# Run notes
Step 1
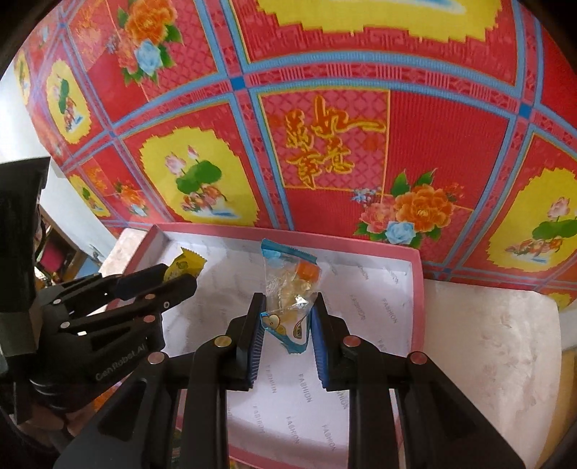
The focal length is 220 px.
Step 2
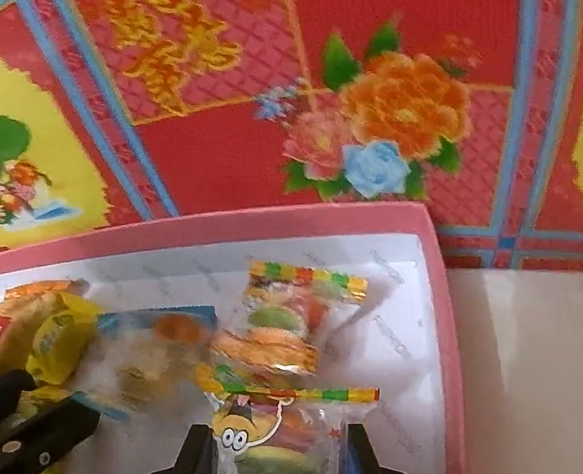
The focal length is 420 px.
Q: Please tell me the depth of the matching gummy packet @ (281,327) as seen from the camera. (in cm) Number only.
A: 14.1
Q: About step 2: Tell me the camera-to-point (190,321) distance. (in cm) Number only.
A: 16.2
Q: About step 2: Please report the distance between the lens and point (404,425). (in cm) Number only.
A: 12.8
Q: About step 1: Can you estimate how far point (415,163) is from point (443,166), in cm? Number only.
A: 1.6
